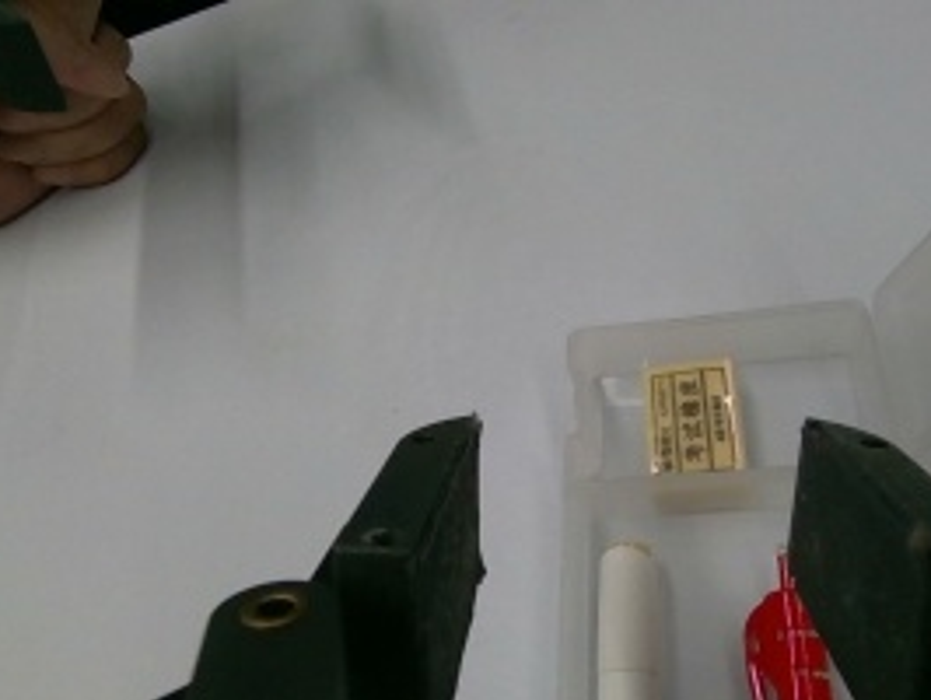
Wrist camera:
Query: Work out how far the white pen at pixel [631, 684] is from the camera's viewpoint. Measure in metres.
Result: The depth is 0.15 m.
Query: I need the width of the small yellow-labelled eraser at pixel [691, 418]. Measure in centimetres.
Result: Maybe 2 cm.
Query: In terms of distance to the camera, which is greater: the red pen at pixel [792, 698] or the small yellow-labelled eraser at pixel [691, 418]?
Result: The small yellow-labelled eraser, by depth.
